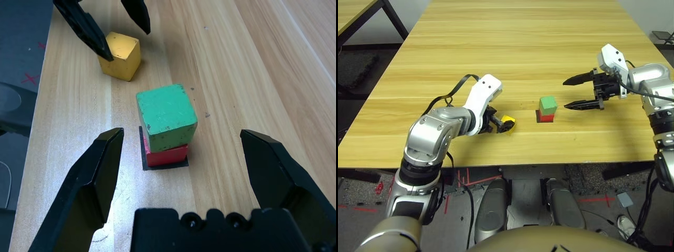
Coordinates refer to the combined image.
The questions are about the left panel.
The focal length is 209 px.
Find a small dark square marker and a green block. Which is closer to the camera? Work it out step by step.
Small dark square marker: pixel (178, 164), depth ≈ 22.9 cm
Green block: pixel (166, 116), depth ≈ 16.9 cm
Depths: 16.9 < 22.9
Closer: green block
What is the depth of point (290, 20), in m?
0.361
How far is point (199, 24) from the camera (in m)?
0.345
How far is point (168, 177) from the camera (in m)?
0.221
